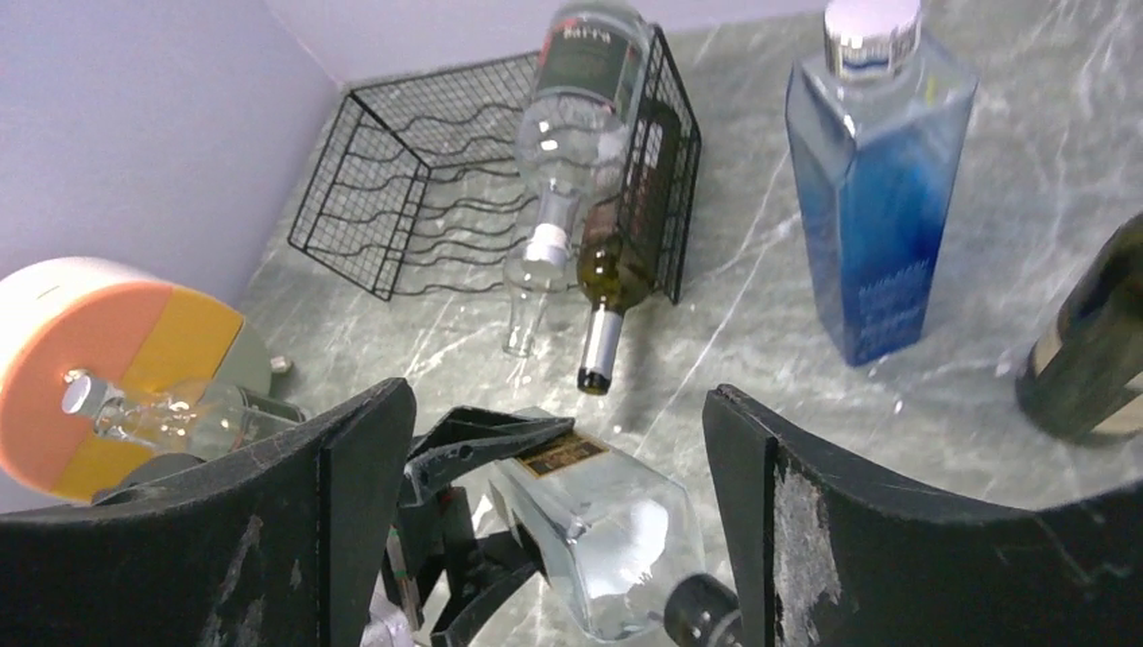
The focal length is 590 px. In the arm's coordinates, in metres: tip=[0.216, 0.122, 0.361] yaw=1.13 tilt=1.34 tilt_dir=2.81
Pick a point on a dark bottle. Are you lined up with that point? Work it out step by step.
Dark bottle: pixel (1093, 336)
Where the gripper would land if lowered vertically: (762, 531)
Offset right in the picture ≈ 0.189 m
Offset up in the picture ≈ 0.070 m
Picture right, in the arm's axes = (cos(yaw), sin(yaw)) = (cos(1.13), sin(1.13)) = (0.427, 0.904)
Picture up, in the arm's axes = (-sin(yaw), cos(yaw)) = (-0.904, 0.427)
Move = offset right × picture right + offset up × picture up = 0.189 × (0.427, 0.904) + 0.070 × (-0.904, 0.427) = (0.017, 0.201) m
Target = tip + move = (0.216, 0.122) + (0.017, 0.201) = (0.233, 0.323) m
Distance to move = √(0.017² + 0.201²) = 0.202 m
Lined up (within 0.02 m)? 0.202 ≥ 0.02, so no
